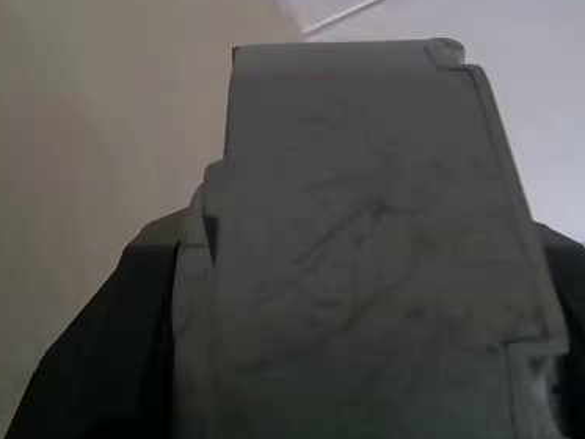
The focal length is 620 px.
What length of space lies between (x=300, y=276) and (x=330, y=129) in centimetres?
2.2

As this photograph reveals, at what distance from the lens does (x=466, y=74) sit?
0.297 feet

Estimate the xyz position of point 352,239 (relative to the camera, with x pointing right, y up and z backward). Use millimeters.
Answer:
(7, -2, -69)

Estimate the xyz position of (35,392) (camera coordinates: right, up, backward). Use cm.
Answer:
(-2.6, -1.7, -6.3)

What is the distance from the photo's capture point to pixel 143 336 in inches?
2.59

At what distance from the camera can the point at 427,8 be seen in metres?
0.573

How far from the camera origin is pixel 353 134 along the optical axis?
0.079 metres

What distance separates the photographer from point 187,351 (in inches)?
2.60

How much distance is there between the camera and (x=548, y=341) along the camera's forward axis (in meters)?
0.063

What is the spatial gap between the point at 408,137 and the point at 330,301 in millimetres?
26

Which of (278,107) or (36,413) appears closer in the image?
(36,413)

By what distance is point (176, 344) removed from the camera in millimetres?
67

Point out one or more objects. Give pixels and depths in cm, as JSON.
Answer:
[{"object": "lid", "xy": [364, 262], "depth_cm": 6.8}]

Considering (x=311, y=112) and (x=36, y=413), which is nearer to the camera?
(x=36, y=413)

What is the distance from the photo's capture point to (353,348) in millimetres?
62

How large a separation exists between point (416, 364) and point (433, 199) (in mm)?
20

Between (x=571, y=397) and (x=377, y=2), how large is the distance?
557 millimetres
